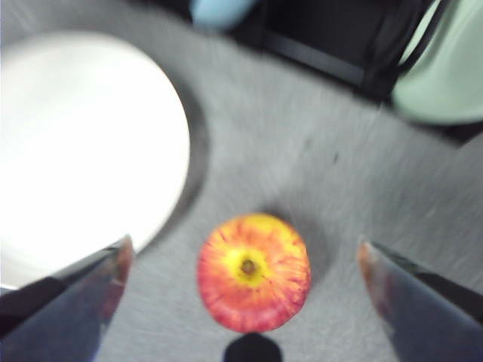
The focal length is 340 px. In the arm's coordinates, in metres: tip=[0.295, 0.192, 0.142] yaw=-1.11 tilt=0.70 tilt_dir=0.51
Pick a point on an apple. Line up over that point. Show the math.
Apple: at (253, 271)
Where the gripper would land: (250, 261)
Error right in the image ≈ 0.002 m
Error up in the image ≈ -0.007 m
Image right, in the arm's axes = (cos(yaw), sin(yaw)) = (cos(-1.11), sin(-1.11)) = (0.445, -0.896)
Image up, in the arm's axes = (-sin(yaw), cos(yaw)) = (0.896, 0.445)
Move = error right × image right + error up × image up = 0.002 × (0.445, -0.896) + (-0.007) × (0.896, 0.445) = (-0.005, -0.005) m
Target = tip + move = (0.295, 0.192) + (-0.005, -0.005) = (0.290, 0.187) m
Distance to move = √((-0.005)² + (-0.005)²) = 0.007 m
Already lined up (within 0.02 m)? 0.007 < 0.02, so yes
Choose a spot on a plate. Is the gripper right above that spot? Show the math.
Plate: at (84, 151)
Where the gripper would land: (250, 261)
Error right in the image ≈ -0.138 m
Error up in the image ≈ 0.092 m
Image right, in the arm's axes = (cos(yaw), sin(yaw)) = (cos(-1.11), sin(-1.11)) = (0.445, -0.896)
Image up, in the arm's axes = (-sin(yaw), cos(yaw)) = (0.896, 0.445)
Move = error right × image right + error up × image up = -0.138 × (0.445, -0.896) + 0.092 × (0.896, 0.445) = (0.021, 0.165) m
Target = tip + move = (0.295, 0.192) + (0.021, 0.165) = (0.316, 0.357) m
Distance to move = √(0.021² + 0.165²) = 0.166 m
Lined up (within 0.02 m)? 0.166 ≥ 0.02, so no
